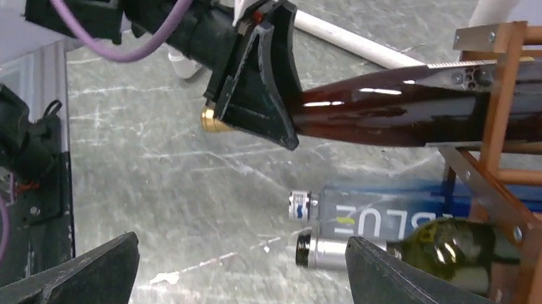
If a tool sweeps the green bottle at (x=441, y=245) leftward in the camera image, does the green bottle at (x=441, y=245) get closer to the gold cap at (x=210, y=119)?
Yes
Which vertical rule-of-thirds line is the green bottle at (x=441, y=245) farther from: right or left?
Left
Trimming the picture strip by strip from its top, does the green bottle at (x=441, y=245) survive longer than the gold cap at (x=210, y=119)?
Yes
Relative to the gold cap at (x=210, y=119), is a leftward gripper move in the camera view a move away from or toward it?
Toward
